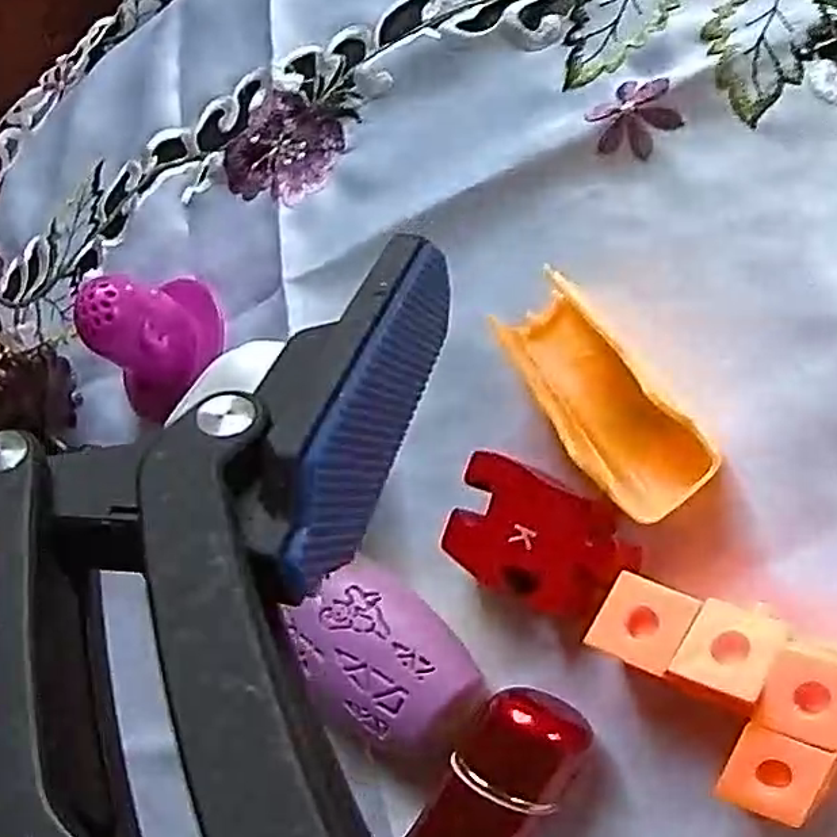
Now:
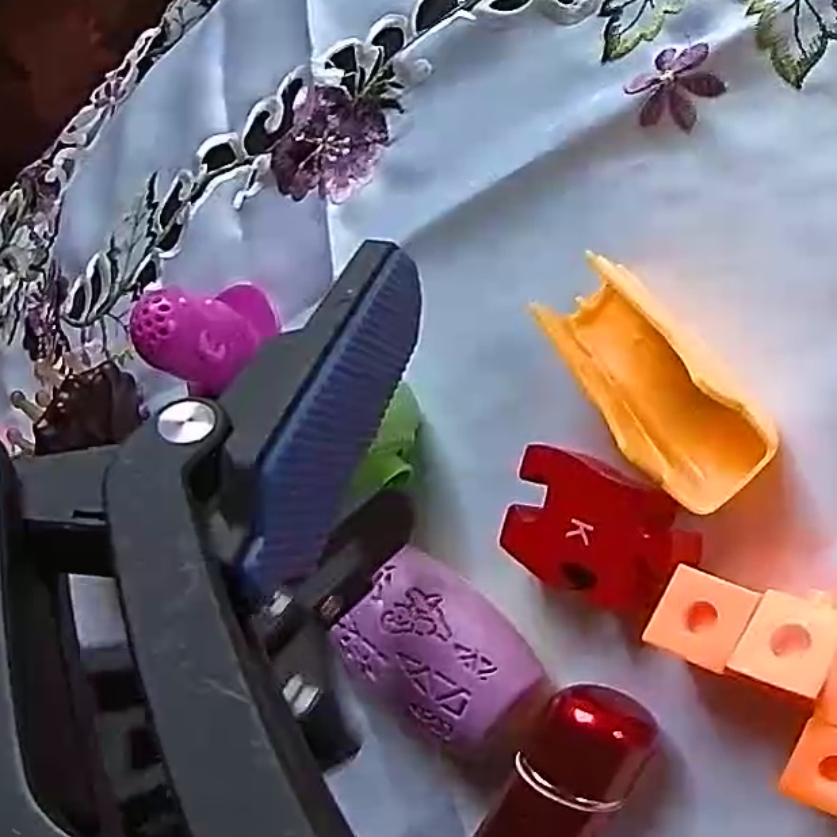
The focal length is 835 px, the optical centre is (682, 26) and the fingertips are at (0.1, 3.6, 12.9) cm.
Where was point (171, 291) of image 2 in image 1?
[116, 279]
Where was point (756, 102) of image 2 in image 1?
[712, 137]
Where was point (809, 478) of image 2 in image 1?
[749, 495]
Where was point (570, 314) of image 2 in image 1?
[521, 328]
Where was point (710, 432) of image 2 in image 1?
[652, 448]
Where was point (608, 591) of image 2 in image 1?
[549, 595]
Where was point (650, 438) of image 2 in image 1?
[596, 449]
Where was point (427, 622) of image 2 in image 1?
[366, 620]
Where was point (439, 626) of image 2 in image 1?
[378, 624]
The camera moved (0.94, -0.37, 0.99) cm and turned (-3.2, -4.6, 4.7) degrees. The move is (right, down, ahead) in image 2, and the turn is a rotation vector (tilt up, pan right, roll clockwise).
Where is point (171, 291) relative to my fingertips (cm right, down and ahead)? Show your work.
Same point in image 1: (116, 279)
Lens distortion: too large to triangulate
Depth by eye: about 23.7 cm
Right of the camera: about -17.5 cm
Down from the camera: about 9.1 cm
Offset = (right, down, depth) - fingertips = (-17.5, 9.1, 23.7) - (0.1, 3.6, 12.9) = (-17.6, 5.5, 10.8) cm
Would the fingertips close on that exact spot? no
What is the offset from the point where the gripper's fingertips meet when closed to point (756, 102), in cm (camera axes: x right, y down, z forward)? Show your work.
Same point in image 1: (712, 137)
Lens distortion: small
Without the rotation = (712, 137) rotated by (3.2, 4.6, -4.7) degrees = (786, 85)
Parallax in x = 786 - 756 = 30 px
Pixels from centre = 786 - 682 = 104 px
Depth = (focal length * move right - pixels from centre * move ahead) / parallax = (835 * 0.94 - 104 * 0.99) / 30 = (784.9 - 102.96) / 30 = 681.94 / 30 = 22.7 cm
Right of the camera = (x - centre x) * depth / focal length = (756 - 682) * 22.7 / 835 = 2.0 cm
Down from the camera = (y - centre y) * depth / focal length = (102 - 26) * 22.7 / 835 = 2.1 cm
Offset = (right, down, depth) - fingertips = (2.0, 2.1, 22.7) - (0.1, 3.6, 12.9) = (1.9, -1.5, 9.8) cm
Would the fingertips close on that exact spot? no
